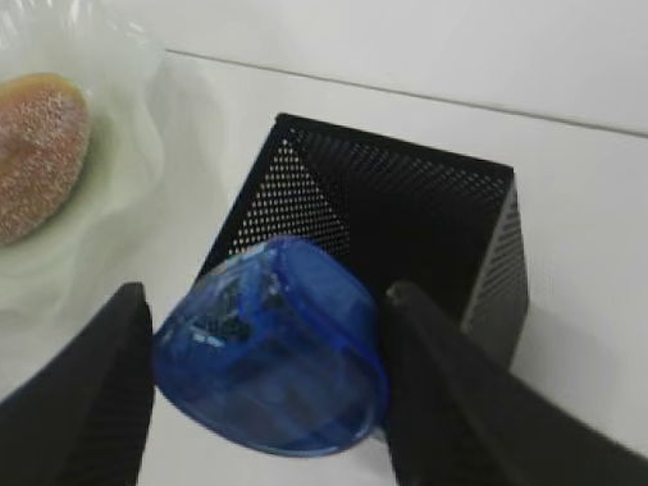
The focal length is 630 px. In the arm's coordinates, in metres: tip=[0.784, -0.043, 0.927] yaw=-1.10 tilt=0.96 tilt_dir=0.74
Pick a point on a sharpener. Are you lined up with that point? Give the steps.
Sharpener: at (274, 348)
Spot straight below the gripper: (264, 300)
Error right in the picture ≈ 0.006 m
Error up in the picture ≈ -0.012 m
Picture right, in the arm's axes = (cos(yaw), sin(yaw)) = (cos(-1.10), sin(-1.10)) = (0.454, -0.891)
Picture up, in the arm's axes = (-sin(yaw), cos(yaw)) = (0.891, 0.454)
Move = error right · picture right + error up · picture up = 0.006 · (0.454, -0.891) + (-0.012) · (0.891, 0.454) = (-0.008, -0.011) m
New position = tip + move = (0.784, -0.043) + (-0.008, -0.011) = (0.776, -0.054) m
Distance to move = √((-0.008)² + (-0.011)²) = 0.014 m
Lined up (within 0.02 m)? 0.014 < 0.02, so yes
